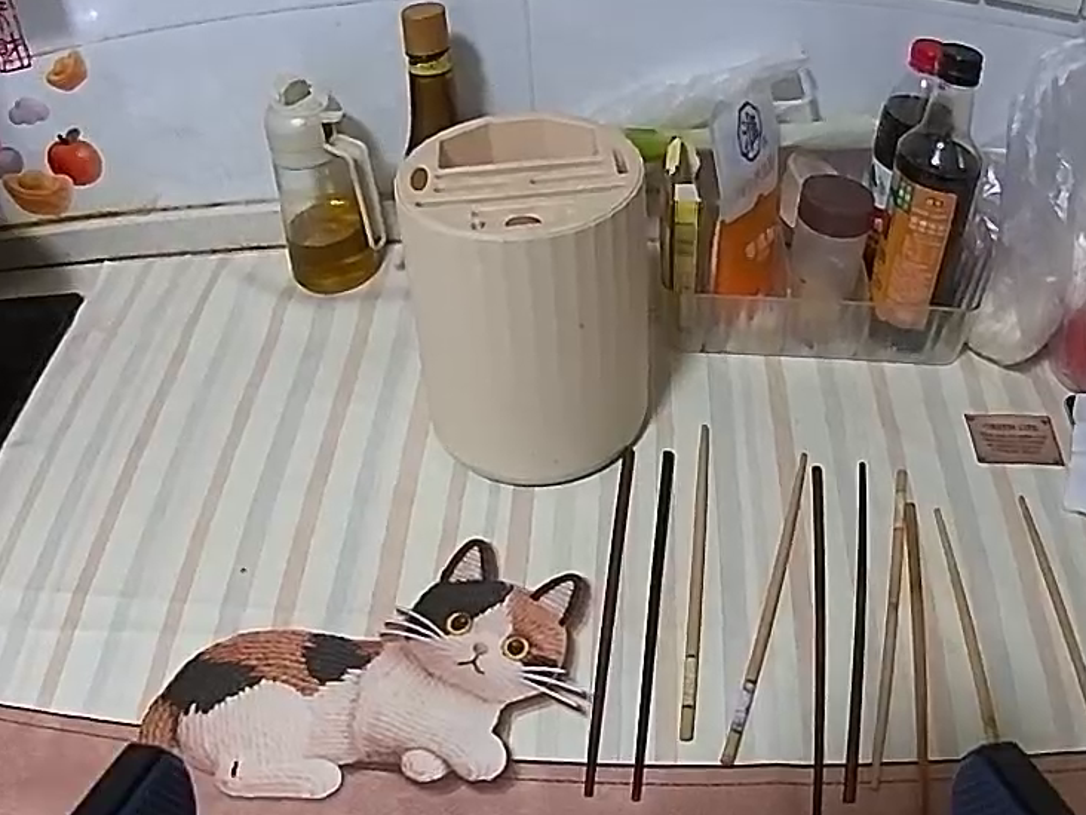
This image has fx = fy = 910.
Does the part of the cat-print cloth at (270, 710) lie within pixel columns width / 2 to width? no
If the cat-print cloth at (270, 710) had to be moved to sit on the centre marker, should it go left or right? right
